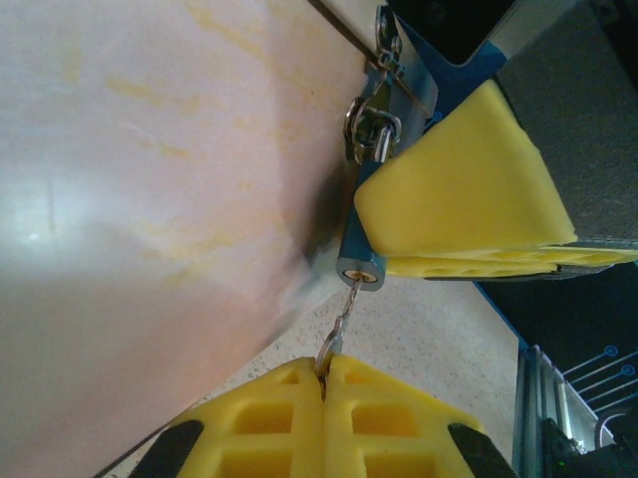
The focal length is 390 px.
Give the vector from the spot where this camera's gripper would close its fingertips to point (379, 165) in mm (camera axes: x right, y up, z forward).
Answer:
(15, 54, 12)

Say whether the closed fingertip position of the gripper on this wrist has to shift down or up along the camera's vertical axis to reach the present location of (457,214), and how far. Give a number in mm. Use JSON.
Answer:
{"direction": "up", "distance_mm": 39}

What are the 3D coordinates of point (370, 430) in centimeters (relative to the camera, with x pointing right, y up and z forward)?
(1.0, -3.6, 7.2)

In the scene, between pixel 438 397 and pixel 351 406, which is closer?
pixel 351 406

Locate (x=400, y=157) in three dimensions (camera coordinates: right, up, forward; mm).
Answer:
(18, 18, 88)

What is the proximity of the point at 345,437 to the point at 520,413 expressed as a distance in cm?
48.6

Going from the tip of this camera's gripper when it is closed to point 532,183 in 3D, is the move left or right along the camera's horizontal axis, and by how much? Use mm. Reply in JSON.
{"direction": "right", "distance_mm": 40}

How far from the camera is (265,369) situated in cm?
23.1

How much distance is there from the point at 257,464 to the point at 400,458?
22mm

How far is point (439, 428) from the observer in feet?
0.204

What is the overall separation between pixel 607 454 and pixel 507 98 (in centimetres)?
44.9

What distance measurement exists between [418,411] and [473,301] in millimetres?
573

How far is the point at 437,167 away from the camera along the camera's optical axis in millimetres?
83

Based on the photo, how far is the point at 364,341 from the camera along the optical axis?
0.322m

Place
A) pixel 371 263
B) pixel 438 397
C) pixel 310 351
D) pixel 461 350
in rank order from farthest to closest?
pixel 461 350
pixel 438 397
pixel 310 351
pixel 371 263

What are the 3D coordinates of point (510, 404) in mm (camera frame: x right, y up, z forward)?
(220, -191, 441)

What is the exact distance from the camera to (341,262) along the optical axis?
9.4cm

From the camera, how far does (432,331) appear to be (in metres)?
0.425

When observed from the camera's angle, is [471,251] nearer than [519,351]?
Yes

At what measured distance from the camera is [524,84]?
8.0 cm

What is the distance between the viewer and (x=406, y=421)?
7.0 cm

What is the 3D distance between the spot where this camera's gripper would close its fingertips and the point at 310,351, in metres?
0.182

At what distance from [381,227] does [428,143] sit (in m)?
0.021

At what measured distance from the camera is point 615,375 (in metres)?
0.616

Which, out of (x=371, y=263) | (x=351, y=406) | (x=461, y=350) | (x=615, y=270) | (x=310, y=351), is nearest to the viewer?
(x=351, y=406)

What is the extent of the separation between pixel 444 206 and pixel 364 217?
0.75 inches

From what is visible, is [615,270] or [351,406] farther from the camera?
[615,270]
